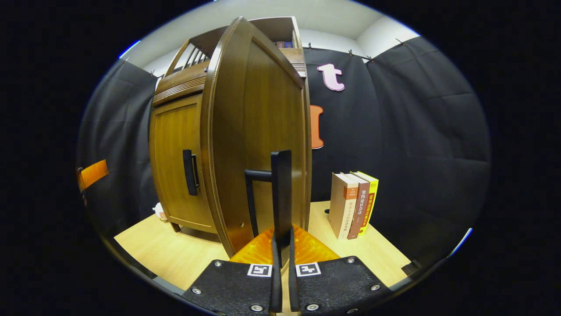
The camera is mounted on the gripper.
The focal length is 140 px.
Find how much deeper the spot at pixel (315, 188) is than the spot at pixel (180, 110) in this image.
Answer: by 0.148 m
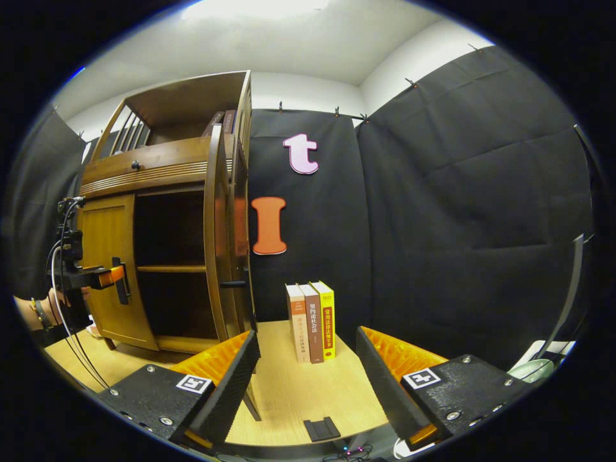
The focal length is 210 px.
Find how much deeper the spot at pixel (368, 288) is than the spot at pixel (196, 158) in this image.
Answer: by 0.165 m
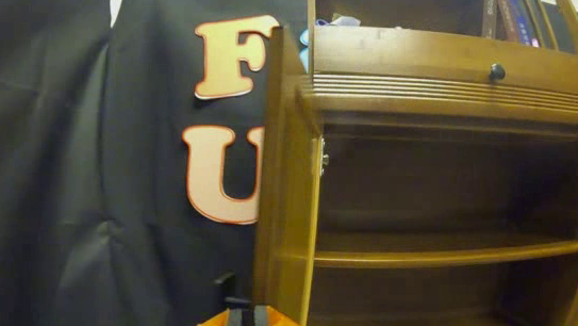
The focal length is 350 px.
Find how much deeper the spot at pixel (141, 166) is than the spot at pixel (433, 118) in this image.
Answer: by 0.541 m
